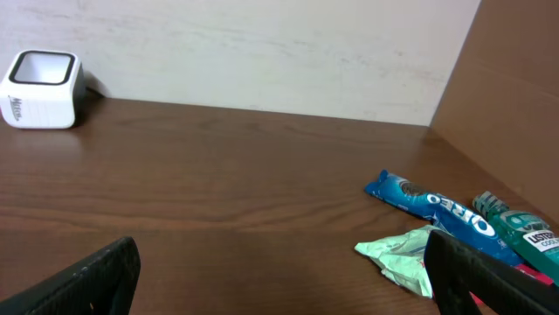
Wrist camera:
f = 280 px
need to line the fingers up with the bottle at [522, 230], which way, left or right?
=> right
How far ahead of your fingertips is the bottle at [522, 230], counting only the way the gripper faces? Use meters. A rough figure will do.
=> 0.22
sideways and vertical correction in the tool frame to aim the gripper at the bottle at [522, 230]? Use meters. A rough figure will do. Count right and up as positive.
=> [0.31, -0.16]
